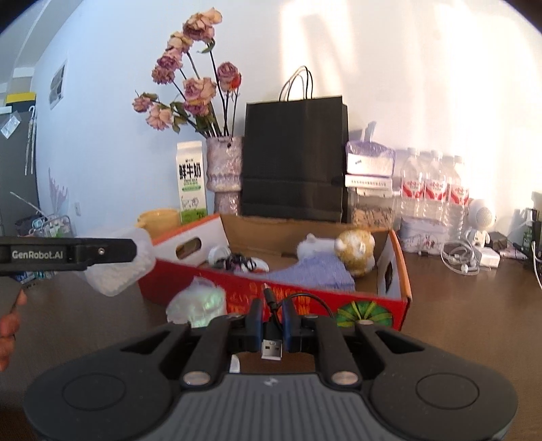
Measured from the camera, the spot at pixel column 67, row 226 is 133.7 cm away.
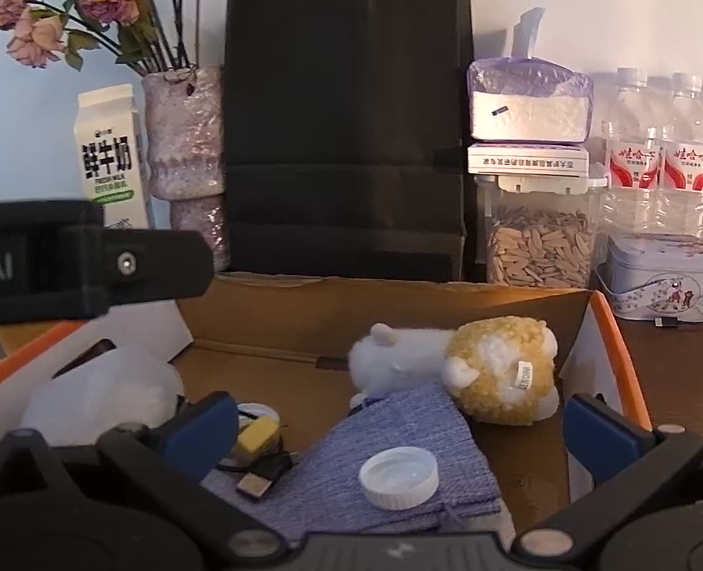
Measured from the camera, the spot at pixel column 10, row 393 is 23.8 cm away.
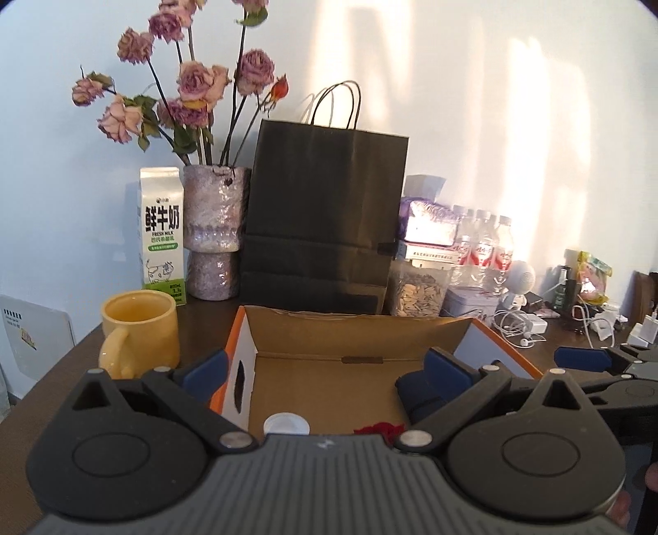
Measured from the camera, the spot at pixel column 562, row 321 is 62.4 cm away.
